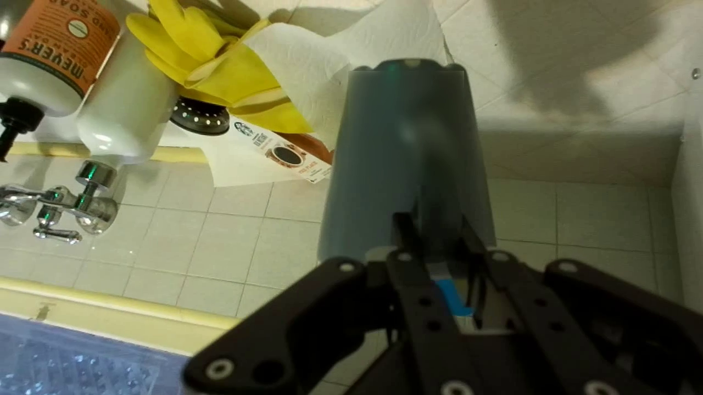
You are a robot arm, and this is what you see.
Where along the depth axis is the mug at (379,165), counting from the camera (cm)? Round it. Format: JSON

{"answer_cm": 18}

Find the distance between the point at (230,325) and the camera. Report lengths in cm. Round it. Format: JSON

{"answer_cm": 62}

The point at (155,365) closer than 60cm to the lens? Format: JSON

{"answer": false}

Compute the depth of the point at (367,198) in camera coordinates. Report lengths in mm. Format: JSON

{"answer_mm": 177}

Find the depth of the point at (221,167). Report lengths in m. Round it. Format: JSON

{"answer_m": 0.70}

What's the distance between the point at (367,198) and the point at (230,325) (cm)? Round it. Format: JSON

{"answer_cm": 52}

